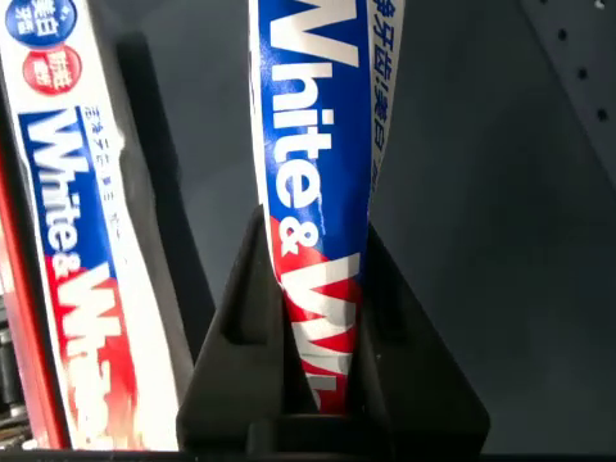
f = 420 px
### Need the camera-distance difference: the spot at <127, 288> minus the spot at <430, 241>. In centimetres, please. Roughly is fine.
About -9 centimeters

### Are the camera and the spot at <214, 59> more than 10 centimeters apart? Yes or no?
Yes

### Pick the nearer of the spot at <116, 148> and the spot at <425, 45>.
The spot at <116, 148>

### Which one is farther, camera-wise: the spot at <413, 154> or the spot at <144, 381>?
The spot at <413, 154>

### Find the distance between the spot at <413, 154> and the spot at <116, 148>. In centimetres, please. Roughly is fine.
About 16 centimeters

